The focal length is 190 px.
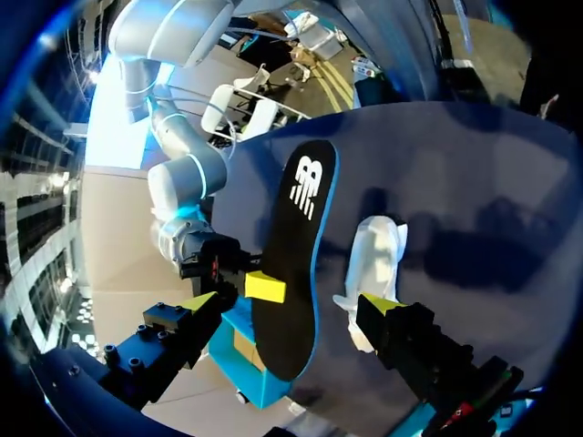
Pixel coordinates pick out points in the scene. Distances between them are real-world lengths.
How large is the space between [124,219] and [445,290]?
249.9 cm

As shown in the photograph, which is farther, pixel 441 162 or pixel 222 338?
pixel 222 338

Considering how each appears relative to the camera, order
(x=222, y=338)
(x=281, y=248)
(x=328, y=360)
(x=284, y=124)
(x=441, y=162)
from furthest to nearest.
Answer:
(x=284, y=124) > (x=222, y=338) > (x=328, y=360) > (x=441, y=162) > (x=281, y=248)

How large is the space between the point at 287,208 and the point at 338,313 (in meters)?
0.366

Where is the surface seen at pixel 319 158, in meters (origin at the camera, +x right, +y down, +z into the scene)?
(0.027, -0.059, 0.169)

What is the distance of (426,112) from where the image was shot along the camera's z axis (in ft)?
0.971

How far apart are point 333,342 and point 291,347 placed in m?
0.348

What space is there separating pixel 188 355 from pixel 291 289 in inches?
4.67

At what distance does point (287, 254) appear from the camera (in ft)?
0.579

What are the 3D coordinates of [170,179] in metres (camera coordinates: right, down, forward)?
(-0.216, -0.079, 0.297)

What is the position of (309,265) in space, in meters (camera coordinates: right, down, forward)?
(0.017, 0.036, 0.159)

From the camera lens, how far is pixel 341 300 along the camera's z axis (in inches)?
10.49

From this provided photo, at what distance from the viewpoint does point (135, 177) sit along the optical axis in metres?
1.525

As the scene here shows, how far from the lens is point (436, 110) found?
0.277 meters

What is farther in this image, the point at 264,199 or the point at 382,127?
the point at 264,199

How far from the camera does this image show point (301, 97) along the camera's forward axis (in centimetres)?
160.1

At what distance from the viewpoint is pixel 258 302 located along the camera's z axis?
0.199m

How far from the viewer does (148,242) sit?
1.836 m

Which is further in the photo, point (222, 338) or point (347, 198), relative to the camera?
point (222, 338)

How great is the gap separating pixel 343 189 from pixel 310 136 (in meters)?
0.207

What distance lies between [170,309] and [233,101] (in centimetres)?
226.7

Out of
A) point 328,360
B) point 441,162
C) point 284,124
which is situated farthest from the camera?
point 284,124

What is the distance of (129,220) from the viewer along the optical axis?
1.604 m
